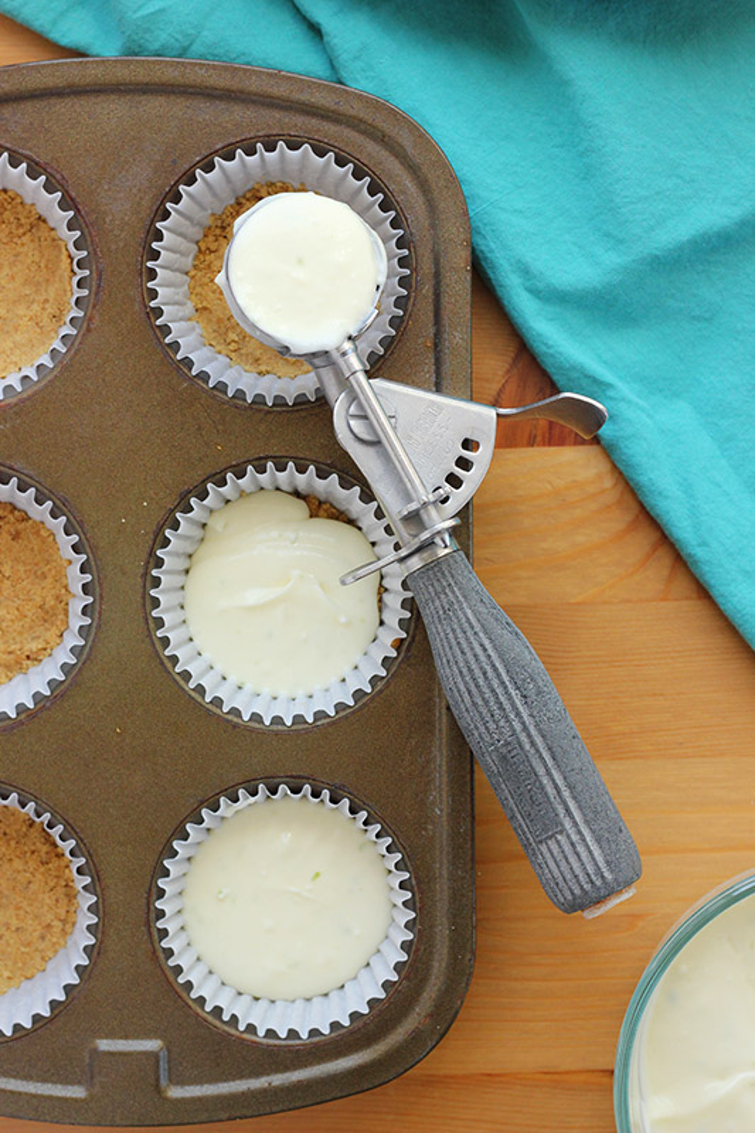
Along the viewing direction, how far away is the gray textured handle seen at (523, 738) (cm)? Answer in JSON.
Answer: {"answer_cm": 33.2}
Along whichever side is longest, how long is the gray textured handle seen at (523, 738) (cm)? Answer in JSON.
Answer: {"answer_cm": 9.0}
Does the width of the white paper liner seen at (179, 568) exceed 17 cm? Answer in JSON.
Answer: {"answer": false}
How much jaw opening does the gray textured handle seen at (523, 738) require (cm)? Answer in JSON.
Answer: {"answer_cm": 2.4}
Judging by the image, how wide do you think the cheesecake batter seen at (286, 900) is (cm)? Answer in JSON.
Answer: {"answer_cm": 5.5}
Is the width of the cupcake liner seen at (216, 201) above 4 cm? Answer in JSON.
Answer: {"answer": true}
